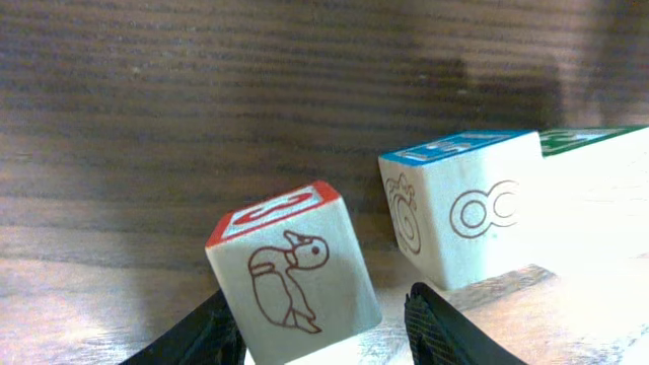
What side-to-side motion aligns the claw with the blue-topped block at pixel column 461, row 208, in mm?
Looks like 31 millimetres right.
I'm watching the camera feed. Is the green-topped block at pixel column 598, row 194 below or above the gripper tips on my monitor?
In the image, the green-topped block at pixel column 598, row 194 is above the gripper tips.
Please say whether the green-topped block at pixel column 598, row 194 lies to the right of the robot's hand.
Yes.
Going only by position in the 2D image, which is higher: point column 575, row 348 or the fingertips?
In the 2D image, the fingertips appear higher than point column 575, row 348.
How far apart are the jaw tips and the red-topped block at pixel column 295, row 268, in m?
It measures 0.03 metres.
